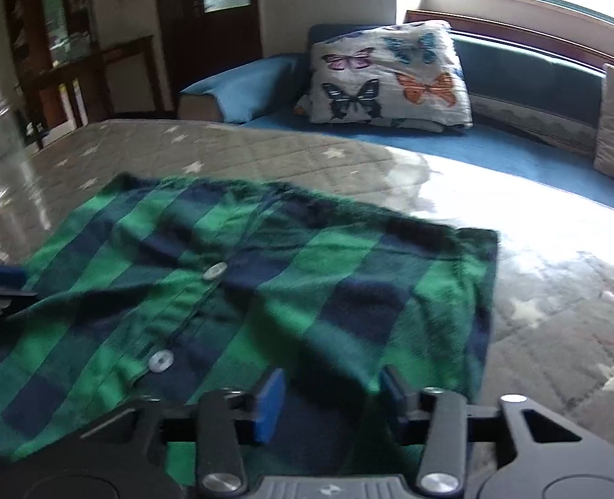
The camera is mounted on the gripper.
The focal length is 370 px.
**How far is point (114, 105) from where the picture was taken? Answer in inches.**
109.9 in

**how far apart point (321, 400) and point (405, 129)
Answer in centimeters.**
130.5 cm

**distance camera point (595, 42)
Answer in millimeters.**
1407 mm

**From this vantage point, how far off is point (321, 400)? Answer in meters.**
0.162 m

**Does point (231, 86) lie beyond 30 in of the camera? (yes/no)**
Yes

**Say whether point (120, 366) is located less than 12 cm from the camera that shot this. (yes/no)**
No

